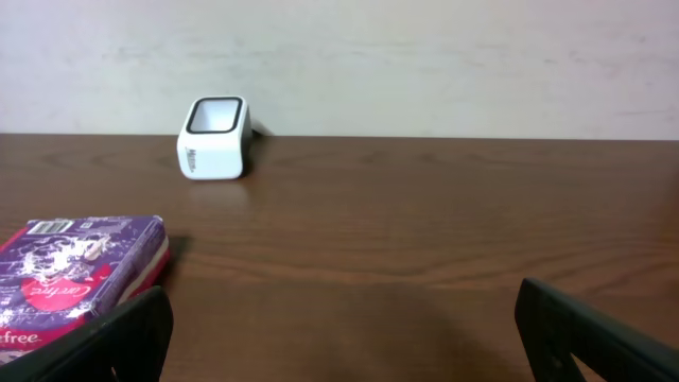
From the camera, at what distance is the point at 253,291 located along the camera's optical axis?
0.316 meters

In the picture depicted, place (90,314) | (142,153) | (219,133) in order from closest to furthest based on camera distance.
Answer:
(90,314) < (219,133) < (142,153)

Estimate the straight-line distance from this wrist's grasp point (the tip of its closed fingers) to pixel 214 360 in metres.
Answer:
0.210

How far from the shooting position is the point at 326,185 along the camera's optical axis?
475 millimetres

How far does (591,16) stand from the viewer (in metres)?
0.498

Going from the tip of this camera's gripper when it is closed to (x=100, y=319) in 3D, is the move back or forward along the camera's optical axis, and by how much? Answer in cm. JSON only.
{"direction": "back", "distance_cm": 1.8}

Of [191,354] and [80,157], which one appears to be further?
[80,157]

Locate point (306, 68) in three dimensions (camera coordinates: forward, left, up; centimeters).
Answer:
(56.2, 5.0, 19.8)

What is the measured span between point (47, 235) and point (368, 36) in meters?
0.473

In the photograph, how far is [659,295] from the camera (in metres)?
0.302

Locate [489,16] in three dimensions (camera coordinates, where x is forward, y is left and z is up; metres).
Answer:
(0.508, -0.228, 0.257)

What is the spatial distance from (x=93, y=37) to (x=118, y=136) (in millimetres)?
168

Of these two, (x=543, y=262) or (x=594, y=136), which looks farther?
(x=594, y=136)

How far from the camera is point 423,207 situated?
0.425 m

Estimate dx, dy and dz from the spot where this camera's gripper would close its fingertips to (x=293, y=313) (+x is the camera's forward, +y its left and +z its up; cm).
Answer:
(19.9, 3.7, -7.1)

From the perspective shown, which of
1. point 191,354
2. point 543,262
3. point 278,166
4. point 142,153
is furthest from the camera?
point 142,153

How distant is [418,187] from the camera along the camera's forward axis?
1.524 ft

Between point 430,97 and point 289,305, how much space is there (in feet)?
1.385

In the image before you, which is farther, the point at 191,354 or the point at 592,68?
the point at 592,68

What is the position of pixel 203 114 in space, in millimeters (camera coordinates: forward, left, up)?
(506, 197, 111)

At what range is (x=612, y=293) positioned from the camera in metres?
0.304

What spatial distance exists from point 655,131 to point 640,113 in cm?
4.8

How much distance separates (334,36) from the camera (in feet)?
1.755

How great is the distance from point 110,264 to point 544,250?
1.317 ft

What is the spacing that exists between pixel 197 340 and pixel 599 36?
66.0cm

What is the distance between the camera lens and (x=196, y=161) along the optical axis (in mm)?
475

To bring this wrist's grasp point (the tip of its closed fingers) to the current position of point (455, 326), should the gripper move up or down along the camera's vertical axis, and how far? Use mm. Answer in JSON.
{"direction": "down", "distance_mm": 77}
